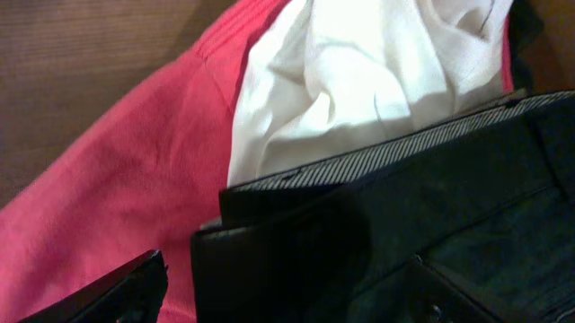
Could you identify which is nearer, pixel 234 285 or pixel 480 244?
pixel 234 285

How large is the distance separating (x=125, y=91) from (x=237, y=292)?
11.3 centimetres

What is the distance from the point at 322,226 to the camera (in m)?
0.120

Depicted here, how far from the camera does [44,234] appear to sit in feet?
0.382

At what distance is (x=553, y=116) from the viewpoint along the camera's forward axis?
158 mm

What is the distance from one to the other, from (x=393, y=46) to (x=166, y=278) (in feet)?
0.500

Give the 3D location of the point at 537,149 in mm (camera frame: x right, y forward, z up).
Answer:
(137, 156, 6)

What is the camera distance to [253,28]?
0.153m

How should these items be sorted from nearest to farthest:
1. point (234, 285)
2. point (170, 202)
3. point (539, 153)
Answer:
point (234, 285)
point (170, 202)
point (539, 153)

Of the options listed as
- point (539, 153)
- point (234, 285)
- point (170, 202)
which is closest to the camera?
point (234, 285)

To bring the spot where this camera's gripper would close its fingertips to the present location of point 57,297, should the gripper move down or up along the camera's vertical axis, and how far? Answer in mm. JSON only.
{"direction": "down", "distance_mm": 19}

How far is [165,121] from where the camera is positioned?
5.44 inches

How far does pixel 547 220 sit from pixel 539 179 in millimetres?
21

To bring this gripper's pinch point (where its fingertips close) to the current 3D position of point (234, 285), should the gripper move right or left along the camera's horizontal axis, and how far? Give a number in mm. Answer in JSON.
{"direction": "left", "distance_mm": 19}

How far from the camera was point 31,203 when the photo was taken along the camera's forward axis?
11.8 cm

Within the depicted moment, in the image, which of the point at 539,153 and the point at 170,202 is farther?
the point at 539,153

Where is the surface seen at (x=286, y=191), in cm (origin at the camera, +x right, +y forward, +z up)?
(0.1, 12.2, -1.3)

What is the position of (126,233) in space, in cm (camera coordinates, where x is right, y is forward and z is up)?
(-6.8, 12.4, -3.1)

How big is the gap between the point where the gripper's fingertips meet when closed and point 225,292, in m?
0.031

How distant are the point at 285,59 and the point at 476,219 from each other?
4.89 inches

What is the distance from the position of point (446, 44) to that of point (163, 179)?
0.548ft

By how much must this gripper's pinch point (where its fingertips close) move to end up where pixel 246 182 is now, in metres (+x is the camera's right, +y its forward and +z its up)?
(-0.016, 0.029, 0.025)

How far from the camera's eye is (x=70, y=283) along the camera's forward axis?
11.6 cm

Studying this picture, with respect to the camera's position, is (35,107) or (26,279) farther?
(35,107)

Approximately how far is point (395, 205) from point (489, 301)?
0.070 metres

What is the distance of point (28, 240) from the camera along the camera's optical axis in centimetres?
11.5

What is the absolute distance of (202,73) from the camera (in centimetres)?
14.6
